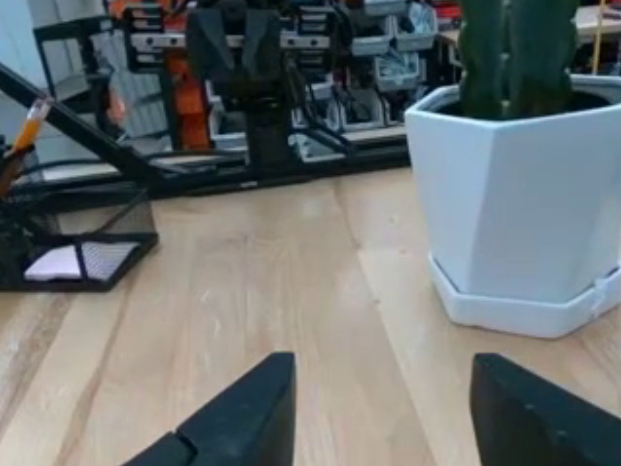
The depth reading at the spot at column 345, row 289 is 0.482 metres.
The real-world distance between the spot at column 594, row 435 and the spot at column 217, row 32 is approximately 0.513 metres.
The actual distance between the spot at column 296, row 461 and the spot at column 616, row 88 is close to 0.282 metres.
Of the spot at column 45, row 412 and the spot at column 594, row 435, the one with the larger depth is the spot at column 45, row 412.
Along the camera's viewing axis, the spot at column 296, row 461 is 0.316 metres out.
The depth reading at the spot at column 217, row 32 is 0.534 metres.
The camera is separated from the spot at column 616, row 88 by 0.373 metres.
